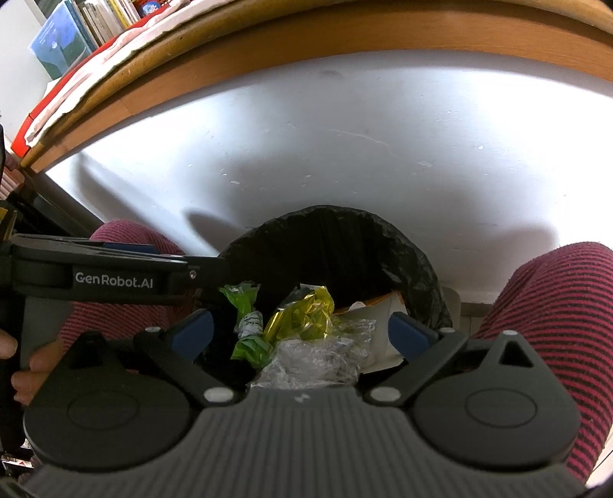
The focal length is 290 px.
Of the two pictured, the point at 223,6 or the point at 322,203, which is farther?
the point at 322,203

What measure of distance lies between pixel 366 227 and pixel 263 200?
0.16m

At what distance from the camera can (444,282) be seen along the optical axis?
1.526 ft

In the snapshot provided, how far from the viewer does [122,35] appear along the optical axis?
40.2 cm

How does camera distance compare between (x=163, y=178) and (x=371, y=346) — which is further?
(x=163, y=178)

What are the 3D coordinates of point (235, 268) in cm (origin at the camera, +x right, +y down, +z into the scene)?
(-8.9, 3.1, 36.8)

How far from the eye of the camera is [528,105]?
0.17 meters

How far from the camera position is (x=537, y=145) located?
7.60 inches

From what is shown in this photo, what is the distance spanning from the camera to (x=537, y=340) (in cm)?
12.0

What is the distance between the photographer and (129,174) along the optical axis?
1.453 feet

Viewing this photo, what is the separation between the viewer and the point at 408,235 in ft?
1.25

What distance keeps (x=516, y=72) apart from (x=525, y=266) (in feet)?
0.54

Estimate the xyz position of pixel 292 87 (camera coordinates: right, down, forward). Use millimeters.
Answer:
(-10, -144, 233)

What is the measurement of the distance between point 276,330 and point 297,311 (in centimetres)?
3.7

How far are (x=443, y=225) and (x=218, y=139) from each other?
305mm

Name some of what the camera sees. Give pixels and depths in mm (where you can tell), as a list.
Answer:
- yellow foil wrapper (303, 312): 360 mm
- black-lined bin (329, 245): 373 mm
- green wrapper (245, 305)
- crumpled clear bag (318, 356)

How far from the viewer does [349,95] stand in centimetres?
22.6

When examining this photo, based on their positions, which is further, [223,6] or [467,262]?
[467,262]
